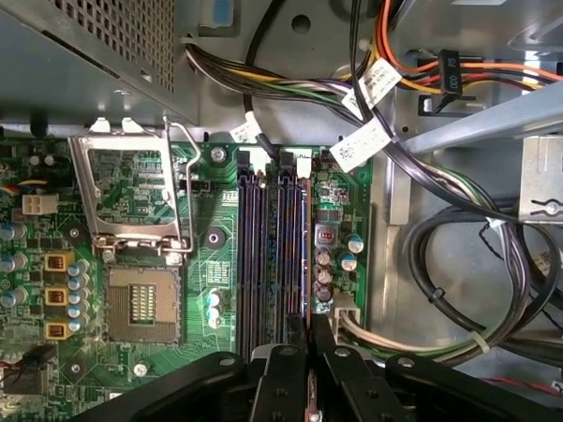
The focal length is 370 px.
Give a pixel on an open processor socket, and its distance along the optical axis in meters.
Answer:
(145, 305), 0.198 meters

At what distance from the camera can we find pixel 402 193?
19.5cm

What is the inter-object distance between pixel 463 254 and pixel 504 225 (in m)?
0.053

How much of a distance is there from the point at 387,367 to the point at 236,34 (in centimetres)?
17.5

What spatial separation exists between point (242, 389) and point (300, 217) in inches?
3.88

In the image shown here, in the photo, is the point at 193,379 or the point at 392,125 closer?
the point at 193,379

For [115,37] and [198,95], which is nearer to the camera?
[115,37]

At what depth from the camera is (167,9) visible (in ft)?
0.487

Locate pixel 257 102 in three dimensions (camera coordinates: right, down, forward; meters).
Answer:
(-0.013, -0.058, 0.197)

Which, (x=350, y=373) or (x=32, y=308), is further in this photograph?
(x=32, y=308)

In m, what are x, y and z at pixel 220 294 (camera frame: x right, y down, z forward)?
(-0.032, 0.044, 0.196)

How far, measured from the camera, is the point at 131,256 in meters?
0.195

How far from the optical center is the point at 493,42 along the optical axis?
6.57 inches

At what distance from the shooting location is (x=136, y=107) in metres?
0.145

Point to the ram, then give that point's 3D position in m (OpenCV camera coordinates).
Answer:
(308,254), at (0.014, 0.022, 0.187)

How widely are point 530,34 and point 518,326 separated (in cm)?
12.6

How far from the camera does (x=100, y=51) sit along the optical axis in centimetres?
9.8

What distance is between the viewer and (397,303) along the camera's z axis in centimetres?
20.8

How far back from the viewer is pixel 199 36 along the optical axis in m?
0.197
